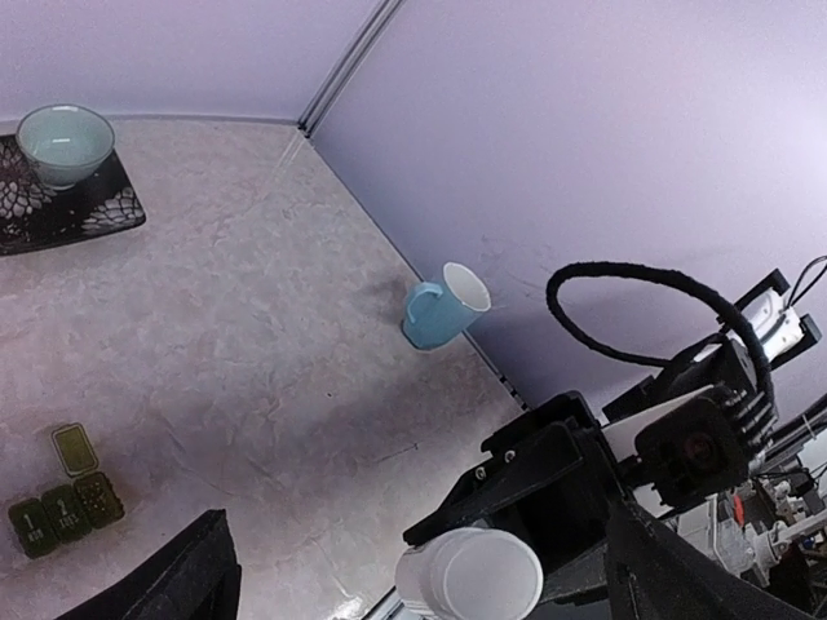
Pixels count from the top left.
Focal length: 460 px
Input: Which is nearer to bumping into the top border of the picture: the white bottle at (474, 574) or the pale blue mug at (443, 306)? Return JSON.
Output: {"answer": "the pale blue mug"}
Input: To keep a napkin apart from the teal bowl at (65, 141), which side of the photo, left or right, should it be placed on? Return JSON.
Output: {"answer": "right"}
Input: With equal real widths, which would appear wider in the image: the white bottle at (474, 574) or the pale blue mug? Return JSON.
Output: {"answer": "the white bottle"}
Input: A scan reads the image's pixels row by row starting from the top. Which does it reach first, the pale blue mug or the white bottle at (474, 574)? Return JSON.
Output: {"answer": "the pale blue mug"}
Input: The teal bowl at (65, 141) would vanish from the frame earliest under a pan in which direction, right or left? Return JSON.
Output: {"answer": "right"}
